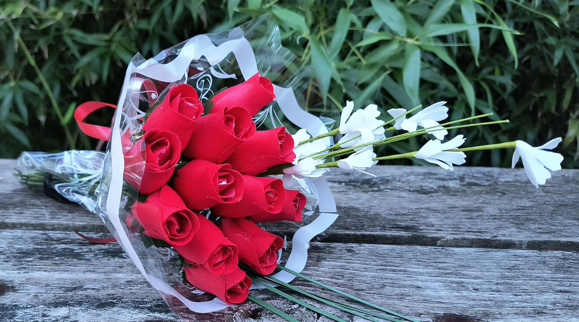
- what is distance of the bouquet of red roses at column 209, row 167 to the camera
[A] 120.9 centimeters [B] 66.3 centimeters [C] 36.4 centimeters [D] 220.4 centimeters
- B
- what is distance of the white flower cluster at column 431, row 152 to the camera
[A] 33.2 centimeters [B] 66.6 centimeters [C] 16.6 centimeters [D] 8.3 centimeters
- B
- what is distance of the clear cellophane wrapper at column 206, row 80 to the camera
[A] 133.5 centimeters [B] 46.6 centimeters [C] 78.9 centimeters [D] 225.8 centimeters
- C
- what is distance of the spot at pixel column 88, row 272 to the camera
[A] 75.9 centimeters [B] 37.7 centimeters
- A
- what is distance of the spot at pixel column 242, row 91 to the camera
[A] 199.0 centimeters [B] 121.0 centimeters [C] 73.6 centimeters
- C
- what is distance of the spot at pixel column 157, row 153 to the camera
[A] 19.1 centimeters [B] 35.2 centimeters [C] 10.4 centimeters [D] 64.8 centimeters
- D
